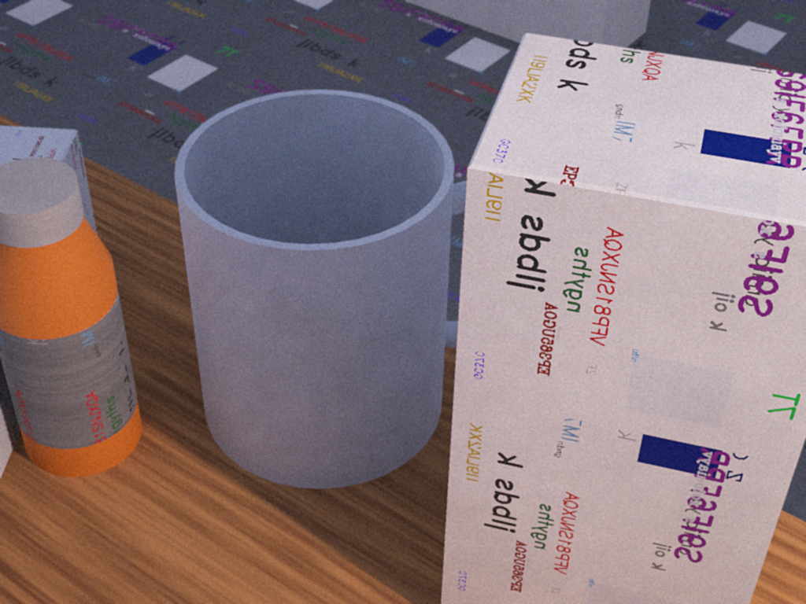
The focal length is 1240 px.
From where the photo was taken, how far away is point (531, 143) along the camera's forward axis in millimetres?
290

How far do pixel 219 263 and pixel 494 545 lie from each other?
0.395 feet

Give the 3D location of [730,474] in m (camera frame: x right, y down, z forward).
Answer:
(0.085, 0.045, 0.323)

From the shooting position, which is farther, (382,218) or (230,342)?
(382,218)

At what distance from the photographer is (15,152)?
0.493m

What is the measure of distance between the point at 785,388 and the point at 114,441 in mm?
243

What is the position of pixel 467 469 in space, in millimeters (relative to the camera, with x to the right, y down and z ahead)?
(18, 47, 350)

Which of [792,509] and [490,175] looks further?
[792,509]

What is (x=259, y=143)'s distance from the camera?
443 millimetres

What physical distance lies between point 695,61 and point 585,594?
159 millimetres

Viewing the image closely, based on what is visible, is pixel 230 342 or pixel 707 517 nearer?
pixel 707 517

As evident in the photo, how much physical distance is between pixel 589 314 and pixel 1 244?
192 millimetres

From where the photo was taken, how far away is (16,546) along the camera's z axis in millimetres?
421

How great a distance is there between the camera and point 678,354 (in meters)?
0.302

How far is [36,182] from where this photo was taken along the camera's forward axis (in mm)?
387

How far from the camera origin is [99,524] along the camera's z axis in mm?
429

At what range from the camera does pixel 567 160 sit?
28.5cm
